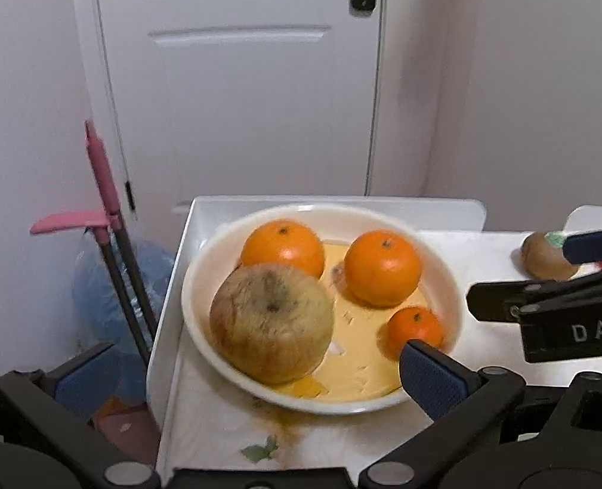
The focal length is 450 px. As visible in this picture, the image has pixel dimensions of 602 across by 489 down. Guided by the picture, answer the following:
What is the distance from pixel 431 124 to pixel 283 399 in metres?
1.17

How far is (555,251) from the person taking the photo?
0.34 meters

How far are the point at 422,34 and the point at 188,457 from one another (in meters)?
1.15

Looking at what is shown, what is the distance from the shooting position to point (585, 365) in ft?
0.93

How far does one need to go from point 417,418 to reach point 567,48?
0.64 meters

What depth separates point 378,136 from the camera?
4.111 ft

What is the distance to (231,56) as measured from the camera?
3.566 feet

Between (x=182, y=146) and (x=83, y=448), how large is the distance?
4.126 ft

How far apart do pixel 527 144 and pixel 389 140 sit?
21.74 inches

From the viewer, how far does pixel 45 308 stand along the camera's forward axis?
34.99 inches

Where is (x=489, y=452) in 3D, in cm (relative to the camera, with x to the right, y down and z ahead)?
(3.3, 3.5, 6.5)

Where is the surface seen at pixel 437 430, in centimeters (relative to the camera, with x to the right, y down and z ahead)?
(2.5, 3.4, 7.4)

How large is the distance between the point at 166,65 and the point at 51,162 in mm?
405

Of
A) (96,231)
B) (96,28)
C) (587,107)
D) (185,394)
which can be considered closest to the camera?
(185,394)

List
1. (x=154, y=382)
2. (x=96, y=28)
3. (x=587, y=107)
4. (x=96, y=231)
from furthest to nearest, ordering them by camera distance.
(x=96, y=28), (x=587, y=107), (x=96, y=231), (x=154, y=382)

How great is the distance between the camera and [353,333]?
11.84 inches

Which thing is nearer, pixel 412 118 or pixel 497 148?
pixel 497 148

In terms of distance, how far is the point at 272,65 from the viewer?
1.11 metres

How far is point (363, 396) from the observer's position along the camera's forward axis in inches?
10.24

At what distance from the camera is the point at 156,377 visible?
235 millimetres

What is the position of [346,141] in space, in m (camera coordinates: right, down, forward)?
(0.133, -0.296, 1.261)

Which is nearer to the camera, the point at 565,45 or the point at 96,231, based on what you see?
the point at 96,231

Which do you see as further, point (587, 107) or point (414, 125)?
point (414, 125)
